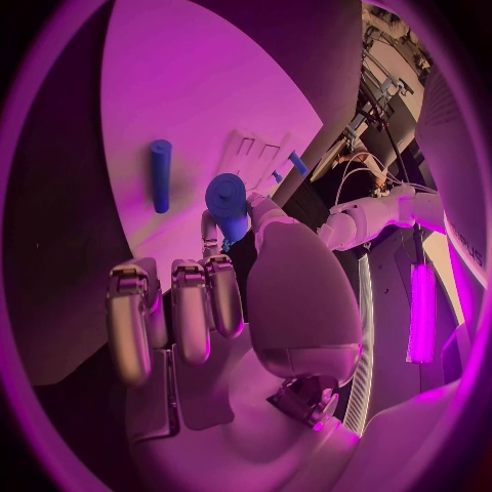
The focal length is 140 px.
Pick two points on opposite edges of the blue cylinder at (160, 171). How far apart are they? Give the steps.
Actual size ≈ 4.8 cm
Opposite edges: (160, 139), (160, 213)
Size in the image = 213 − 139 = 74 px
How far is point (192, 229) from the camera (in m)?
0.20
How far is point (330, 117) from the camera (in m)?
0.25
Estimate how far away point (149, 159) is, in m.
0.08
